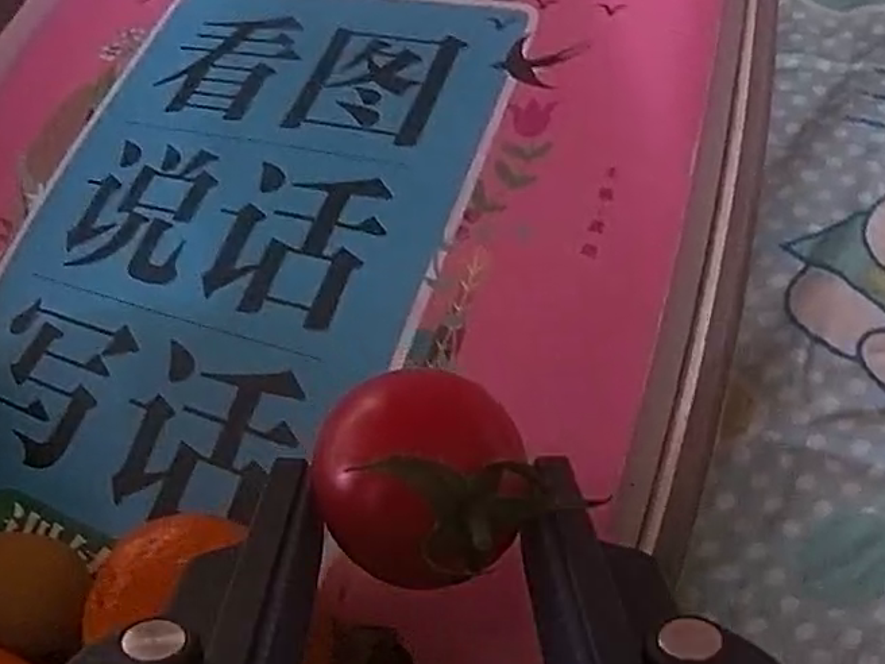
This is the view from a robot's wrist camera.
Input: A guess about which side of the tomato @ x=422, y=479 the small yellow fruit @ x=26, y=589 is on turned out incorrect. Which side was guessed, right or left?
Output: right
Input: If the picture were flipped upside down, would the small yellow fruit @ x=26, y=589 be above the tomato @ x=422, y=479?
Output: yes
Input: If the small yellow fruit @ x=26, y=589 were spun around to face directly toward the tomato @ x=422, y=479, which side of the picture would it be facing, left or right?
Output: right
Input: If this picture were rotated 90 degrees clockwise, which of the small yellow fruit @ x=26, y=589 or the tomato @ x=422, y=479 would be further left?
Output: the small yellow fruit
